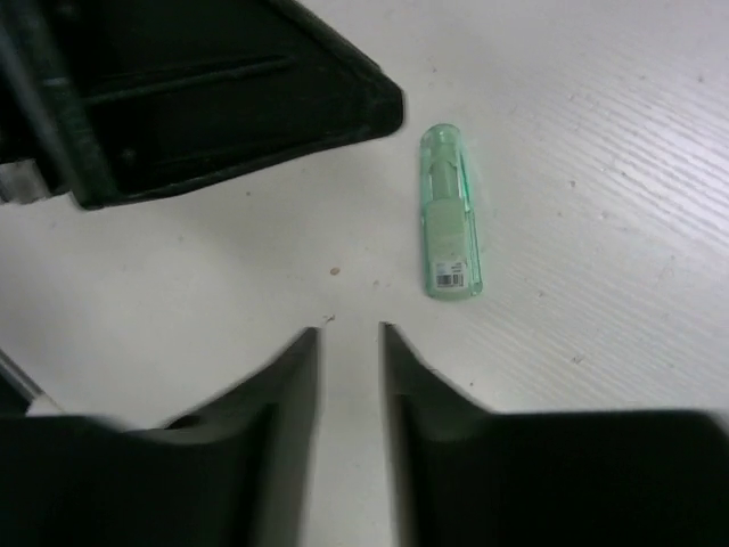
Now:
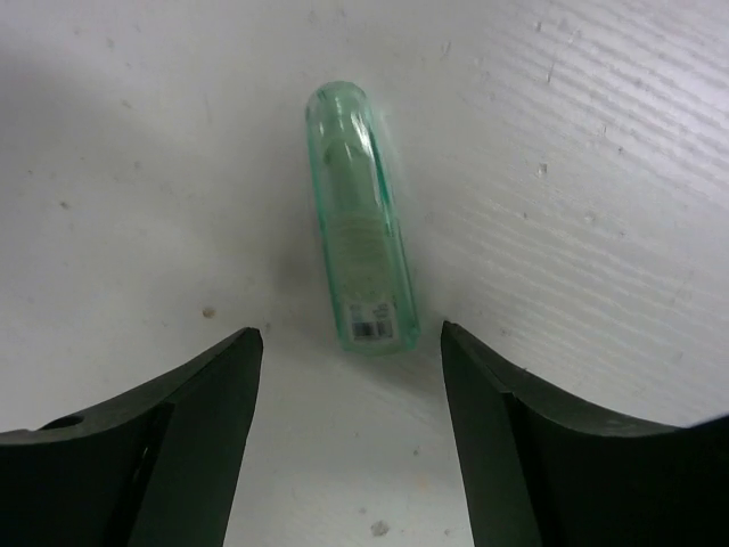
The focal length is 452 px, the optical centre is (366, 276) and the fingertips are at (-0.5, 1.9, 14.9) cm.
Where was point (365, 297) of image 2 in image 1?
[447, 257]
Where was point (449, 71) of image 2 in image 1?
[514, 121]
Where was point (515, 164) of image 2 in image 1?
[554, 180]
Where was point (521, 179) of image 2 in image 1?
[557, 190]
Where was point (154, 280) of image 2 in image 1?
[300, 247]
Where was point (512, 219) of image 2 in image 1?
[550, 216]
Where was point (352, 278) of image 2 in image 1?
[440, 245]
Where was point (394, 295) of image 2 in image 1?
[466, 258]
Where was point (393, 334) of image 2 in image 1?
[463, 284]
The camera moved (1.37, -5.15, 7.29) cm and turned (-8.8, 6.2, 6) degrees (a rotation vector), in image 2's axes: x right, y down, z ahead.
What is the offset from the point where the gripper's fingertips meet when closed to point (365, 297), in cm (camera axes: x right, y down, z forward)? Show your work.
Match in image 1: (447, 257)
Lens distortion: small
Without the rotation = (447, 257) rotated by (8.8, -6.2, -6) degrees = (392, 181)
Parallax in y = 181 - 297 = -116 px
Pixels from centre = 181 - 276 = -95 px
Depth = (focal length * move down - pixels from centre * move ahead) / parallax = (452 * (-5.15) - (-95) * 7.29) / (-116) = (-2327.8 - (-692.55)) / (-116) = -1635.25 / (-116) = 14.1 cm
Right of the camera = (x - centre x) * depth / focal length = (365 - 366) * 14.1 / 452 = 0.0 cm
Down from the camera = (y - centre y) * depth / focal length = (297 - 276) * 14.1 / 452 = 0.7 cm
From the fingertips = (right, down, depth) - fingertips = (0.0, 0.7, 14.1) - (-0.5, 1.9, 14.9) = (0.5, -1.2, -0.8) cm
Between the fingers? maybe
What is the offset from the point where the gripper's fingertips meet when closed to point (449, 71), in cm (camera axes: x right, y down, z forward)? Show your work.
Match in image 1: (514, 121)
Lens distortion: small
Without the rotation = (514, 121) rotated by (8.8, -6.2, -6) degrees = (449, 31)
Parallax in y = 31 - 71 = -40 px
Pixels from centre = 31 - 276 = -245 px
Depth = (focal length * move down - pixels from centre * move ahead) / parallax = (452 * (-5.15) - (-245) * 7.29) / (-40) = (-2327.8 - (-1786.05)) / (-40) = -541.75 / (-40) = 13.5 cm
Right of the camera = (x - centre x) * depth / focal length = (449 - 366) * 13.5 / 452 = 2.5 cm
Down from the camera = (y - centre y) * depth / focal length = (71 - 276) * 13.5 / 452 = -6.1 cm
From the fingertips = (right, down, depth) - fingertips = (2.5, -6.1, 13.5) - (-0.5, 1.9, 14.9) = (3.0, -8.0, -1.4) cm
Between the fingers? no
